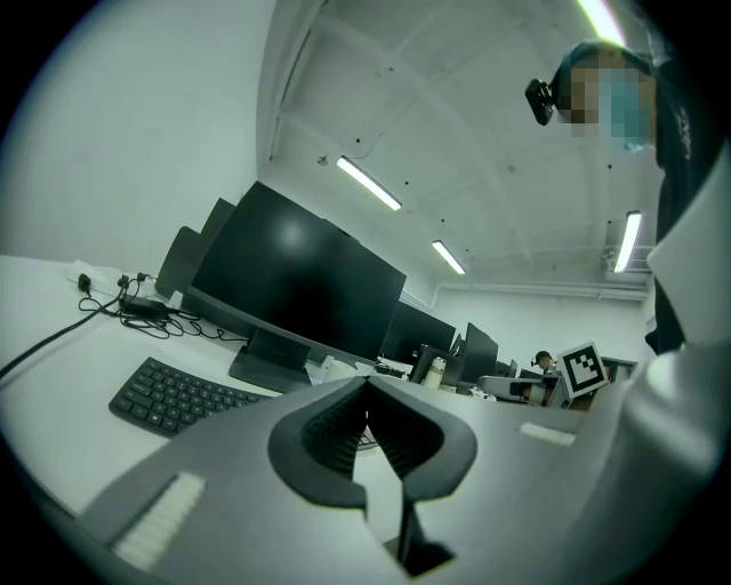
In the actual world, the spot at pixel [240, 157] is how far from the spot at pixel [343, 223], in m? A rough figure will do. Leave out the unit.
2.3
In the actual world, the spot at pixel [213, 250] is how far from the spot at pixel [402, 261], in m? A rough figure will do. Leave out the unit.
4.3
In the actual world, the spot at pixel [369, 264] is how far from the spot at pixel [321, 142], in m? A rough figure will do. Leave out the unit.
3.3
